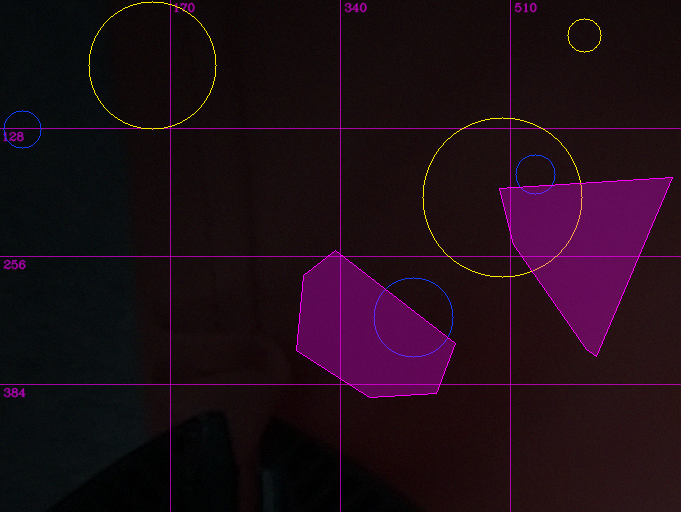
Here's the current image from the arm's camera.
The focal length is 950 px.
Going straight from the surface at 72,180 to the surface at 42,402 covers 4.4 centimetres.
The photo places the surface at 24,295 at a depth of 16.1 centimetres.
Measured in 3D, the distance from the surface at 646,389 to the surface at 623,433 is 0.9 centimetres.
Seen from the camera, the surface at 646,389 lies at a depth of 16.1 centimetres.
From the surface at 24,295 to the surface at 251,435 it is 5.1 centimetres.
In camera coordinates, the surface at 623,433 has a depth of 16.4 centimetres.
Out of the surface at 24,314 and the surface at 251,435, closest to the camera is the surface at 251,435.
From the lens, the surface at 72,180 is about 15.3 centimetres away.
